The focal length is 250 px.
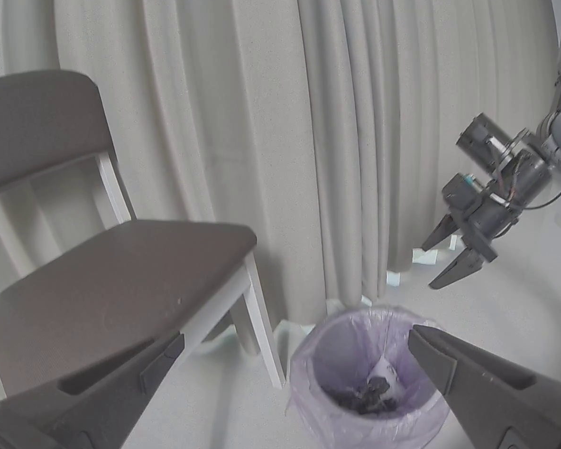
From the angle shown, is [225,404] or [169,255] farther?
[225,404]

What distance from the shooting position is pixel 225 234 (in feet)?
1.254

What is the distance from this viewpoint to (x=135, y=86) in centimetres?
40.7

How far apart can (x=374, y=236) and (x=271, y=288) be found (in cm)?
31.8

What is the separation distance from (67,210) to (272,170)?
48.6cm

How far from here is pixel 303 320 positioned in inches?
27.71

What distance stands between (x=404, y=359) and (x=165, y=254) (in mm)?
479

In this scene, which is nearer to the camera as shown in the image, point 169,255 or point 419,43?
point 169,255

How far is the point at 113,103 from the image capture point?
0.421 m

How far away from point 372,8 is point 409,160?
0.438 m

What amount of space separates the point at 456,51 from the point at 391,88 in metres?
0.331

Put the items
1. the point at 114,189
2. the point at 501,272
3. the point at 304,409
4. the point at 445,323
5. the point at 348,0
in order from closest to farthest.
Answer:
1. the point at 304,409
2. the point at 348,0
3. the point at 114,189
4. the point at 445,323
5. the point at 501,272

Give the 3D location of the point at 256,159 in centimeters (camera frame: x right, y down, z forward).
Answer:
(-5.4, -14.8, 54.7)

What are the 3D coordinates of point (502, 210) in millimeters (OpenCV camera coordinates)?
(262, -13, 226)

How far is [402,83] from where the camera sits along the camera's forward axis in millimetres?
584

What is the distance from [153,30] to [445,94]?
86.3cm

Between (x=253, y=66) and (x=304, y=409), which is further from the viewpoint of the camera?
(x=253, y=66)

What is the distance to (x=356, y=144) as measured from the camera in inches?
21.48

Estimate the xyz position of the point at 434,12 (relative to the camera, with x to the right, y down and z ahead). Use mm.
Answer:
(503, -693, 550)

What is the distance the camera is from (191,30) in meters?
0.344

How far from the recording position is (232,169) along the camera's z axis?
0.490 meters

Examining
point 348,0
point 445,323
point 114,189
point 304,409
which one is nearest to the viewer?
point 304,409

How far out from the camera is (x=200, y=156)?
1.377 ft
